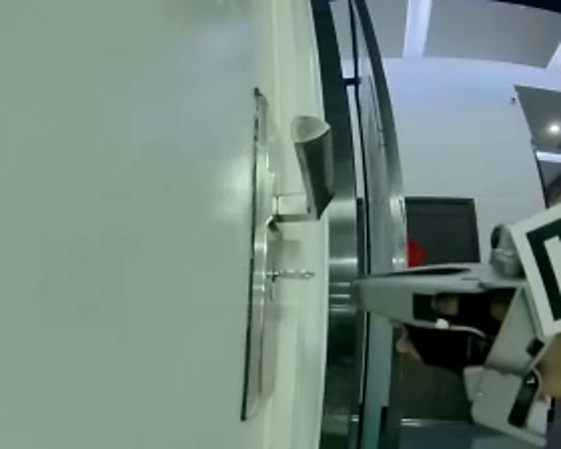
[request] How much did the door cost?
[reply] Can't tell from the photo.
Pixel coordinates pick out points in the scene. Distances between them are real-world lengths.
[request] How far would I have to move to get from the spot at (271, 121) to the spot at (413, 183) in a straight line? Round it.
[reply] 345 cm
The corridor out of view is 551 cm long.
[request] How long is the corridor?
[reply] The corridor is 551 cm long.
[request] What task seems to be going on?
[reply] A gripper seems to be reaching toward a door to open it.
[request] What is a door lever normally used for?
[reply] It is normally pressed or turned to unlatch a door.
